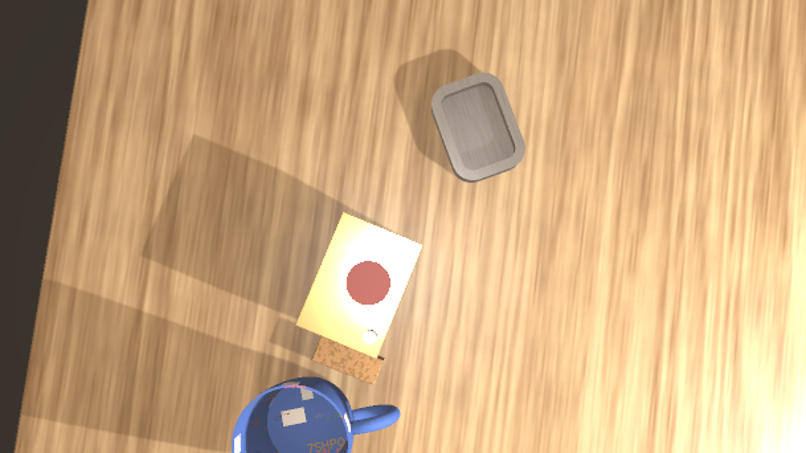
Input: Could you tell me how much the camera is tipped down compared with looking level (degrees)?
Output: 87
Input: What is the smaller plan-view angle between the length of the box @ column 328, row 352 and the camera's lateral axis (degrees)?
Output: 21
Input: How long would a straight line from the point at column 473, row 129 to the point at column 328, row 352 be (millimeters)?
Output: 218
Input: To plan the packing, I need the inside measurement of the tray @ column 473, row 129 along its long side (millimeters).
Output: 67
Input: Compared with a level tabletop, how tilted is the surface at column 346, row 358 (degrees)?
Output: 0
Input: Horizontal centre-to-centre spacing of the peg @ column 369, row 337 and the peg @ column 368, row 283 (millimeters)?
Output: 40
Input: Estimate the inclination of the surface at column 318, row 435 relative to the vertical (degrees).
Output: 90
